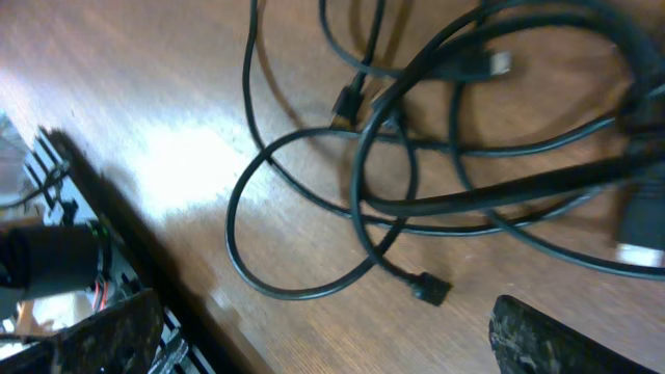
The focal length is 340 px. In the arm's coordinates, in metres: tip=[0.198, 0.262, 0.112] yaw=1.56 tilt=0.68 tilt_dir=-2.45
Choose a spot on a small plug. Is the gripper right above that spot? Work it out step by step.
Small plug: at (430, 289)
Going straight down, the gripper lands at: (423, 257)
Offset right in the image ≈ 0.007 m
Offset up in the image ≈ -0.015 m
Image right, in the arm's axes = (cos(yaw), sin(yaw)) = (cos(1.56), sin(1.56)) = (0.011, 1.000)
Image up, in the arm's axes = (-sin(yaw), cos(yaw)) = (-1.000, 0.011)
Move = offset right × image right + offset up × image up = 0.007 × (0.011, 1.000) + (-0.015) × (-1.000, 0.011) = (0.015, 0.007) m
Goal = tip + move = (0.198, 0.262) + (0.015, 0.007) = (0.213, 0.269) m
Length of the move = √(0.015² + 0.007²) = 0.017 m
Lined up (within 0.02 m)? 0.017 < 0.02, so yes
